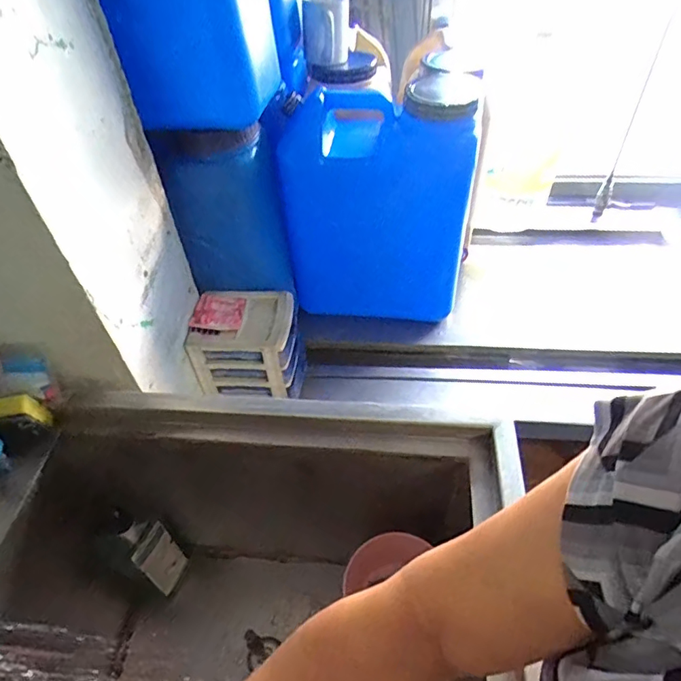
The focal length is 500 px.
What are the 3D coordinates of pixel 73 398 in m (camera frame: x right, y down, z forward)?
(-0.353, 0.077, 0.661)

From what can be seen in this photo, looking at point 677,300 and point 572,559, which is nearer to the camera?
point 572,559

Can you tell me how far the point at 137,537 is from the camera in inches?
30.41

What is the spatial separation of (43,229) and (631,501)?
0.529 meters

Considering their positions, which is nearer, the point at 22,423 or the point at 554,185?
the point at 22,423

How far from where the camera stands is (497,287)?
136.2 cm

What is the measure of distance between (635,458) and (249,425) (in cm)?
47.4

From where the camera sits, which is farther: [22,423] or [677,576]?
[22,423]

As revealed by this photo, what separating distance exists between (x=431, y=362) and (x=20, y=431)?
78.4cm

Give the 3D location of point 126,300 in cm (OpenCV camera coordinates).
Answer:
(-27.4, -5.1, 63.9)

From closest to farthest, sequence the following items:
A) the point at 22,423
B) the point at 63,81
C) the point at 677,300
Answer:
the point at 63,81 < the point at 22,423 < the point at 677,300

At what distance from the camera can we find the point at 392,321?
3.498ft

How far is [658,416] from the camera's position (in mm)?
226

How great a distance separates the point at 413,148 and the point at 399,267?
0.802 feet

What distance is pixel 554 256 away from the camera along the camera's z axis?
1.236 meters

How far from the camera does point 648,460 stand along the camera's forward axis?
21.6 cm

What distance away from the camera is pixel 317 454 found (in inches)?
24.62

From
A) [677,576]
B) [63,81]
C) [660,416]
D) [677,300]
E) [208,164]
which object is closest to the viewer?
[677,576]

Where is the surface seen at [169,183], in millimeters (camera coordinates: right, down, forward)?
(-270, -249, 790)

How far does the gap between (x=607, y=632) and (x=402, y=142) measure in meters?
0.764

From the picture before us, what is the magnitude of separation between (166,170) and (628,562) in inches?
30.43

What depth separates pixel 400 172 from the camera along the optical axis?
878mm

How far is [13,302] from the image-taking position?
1.865 ft
